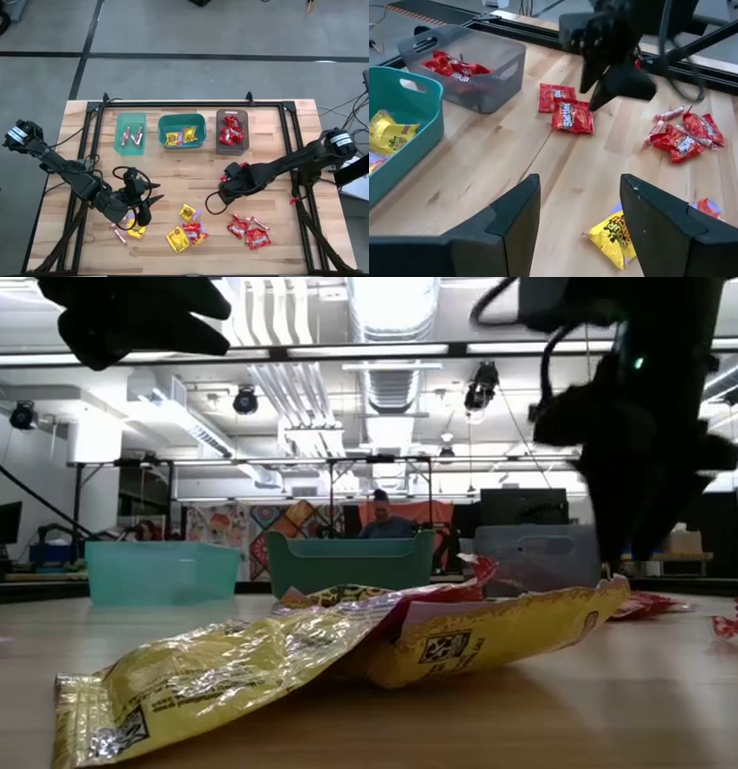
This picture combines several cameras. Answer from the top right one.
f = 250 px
How far away from the viewer does the yellow packet at (x=613, y=238) sit?
(1) 258 mm
(2) 635 mm
(3) 405 mm
(4) 996 mm
1
If I'm looking through this camera, how far away is the spot at pixel (x=484, y=134)?
(1) 1062 mm
(2) 398 mm
(3) 650 mm
(4) 243 mm
2
Along the viewing direction, how far away is the grey-brown bin at (x=460, y=65)?
(1) 170 mm
(2) 286 mm
(3) 812 mm
(4) 482 mm
4
camera to the spot at pixel (x=631, y=190) distance pls
(1) 141 mm
(2) 59 mm
(3) 91 mm
(4) 219 mm
3
What's the straight distance from the yellow packet at (x=613, y=238) over to the spot at pixel (x=484, y=134)?
(1) 248 mm
(2) 408 mm
1
Tell me if the spot at pixel (x=394, y=124) is nearer to the camera than 220 mm.
(1) Yes
(2) No
2
Estimate how far from the lens the spot at pixel (x=591, y=106) is.
(1) 99 mm
(2) 380 mm
(3) 194 mm
2
